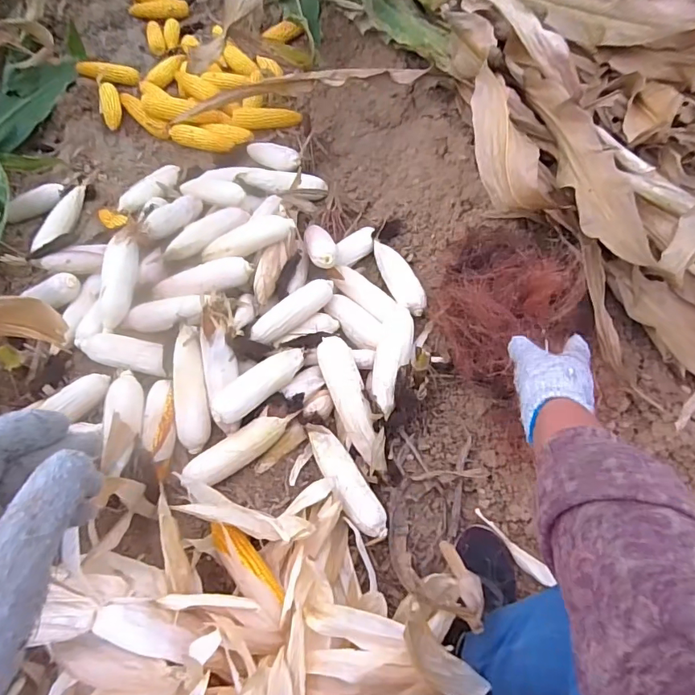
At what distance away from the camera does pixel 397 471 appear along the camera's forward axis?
808 mm

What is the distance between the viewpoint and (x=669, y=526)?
0.930 feet

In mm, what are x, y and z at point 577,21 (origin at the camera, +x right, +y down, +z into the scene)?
(471, -667, 964)

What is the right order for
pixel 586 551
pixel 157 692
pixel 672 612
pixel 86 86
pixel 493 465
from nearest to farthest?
pixel 672 612 < pixel 586 551 < pixel 157 692 < pixel 493 465 < pixel 86 86

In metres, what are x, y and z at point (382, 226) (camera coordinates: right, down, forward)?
(0.076, -0.262, 1.020)

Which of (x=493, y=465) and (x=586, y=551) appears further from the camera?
(x=493, y=465)

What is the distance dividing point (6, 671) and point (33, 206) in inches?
46.52

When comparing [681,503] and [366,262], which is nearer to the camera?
[681,503]

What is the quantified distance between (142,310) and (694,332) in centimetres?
94.4

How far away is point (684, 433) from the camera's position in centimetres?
67.5

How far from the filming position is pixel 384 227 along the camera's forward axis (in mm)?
1018

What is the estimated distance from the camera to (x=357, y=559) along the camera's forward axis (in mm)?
724

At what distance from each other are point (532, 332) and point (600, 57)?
0.64 metres

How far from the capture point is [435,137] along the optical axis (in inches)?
42.85

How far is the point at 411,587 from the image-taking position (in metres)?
0.62

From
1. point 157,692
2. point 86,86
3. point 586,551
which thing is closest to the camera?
point 586,551

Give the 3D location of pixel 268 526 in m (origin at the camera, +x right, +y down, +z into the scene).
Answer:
(-0.120, 0.271, 0.715)

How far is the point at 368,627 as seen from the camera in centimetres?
56.5

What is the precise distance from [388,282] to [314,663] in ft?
2.15

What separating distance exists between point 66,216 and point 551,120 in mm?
1062

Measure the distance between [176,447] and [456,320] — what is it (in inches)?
21.46

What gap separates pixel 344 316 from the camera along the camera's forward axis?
0.94 m
